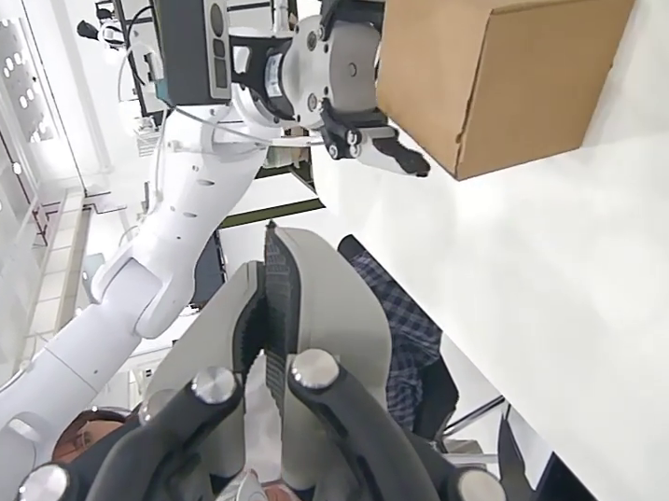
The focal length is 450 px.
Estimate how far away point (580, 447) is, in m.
0.295
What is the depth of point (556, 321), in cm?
28.9
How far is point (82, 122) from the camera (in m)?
6.158
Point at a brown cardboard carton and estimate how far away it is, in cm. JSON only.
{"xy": [496, 61], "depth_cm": 18.5}
